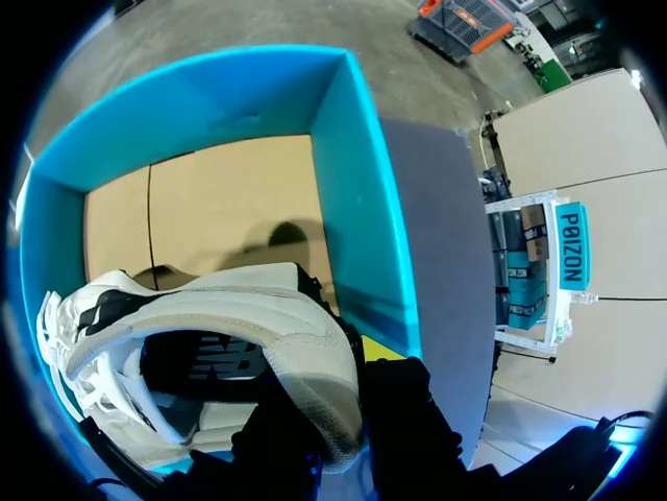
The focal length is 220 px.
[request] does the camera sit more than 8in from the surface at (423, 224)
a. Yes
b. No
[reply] a.
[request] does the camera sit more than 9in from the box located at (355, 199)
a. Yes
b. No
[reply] b.
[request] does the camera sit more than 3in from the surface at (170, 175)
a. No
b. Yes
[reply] b.
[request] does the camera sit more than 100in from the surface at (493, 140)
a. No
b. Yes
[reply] a.
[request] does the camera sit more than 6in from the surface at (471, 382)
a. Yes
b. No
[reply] a.
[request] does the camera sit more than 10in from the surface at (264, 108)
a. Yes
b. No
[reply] b.
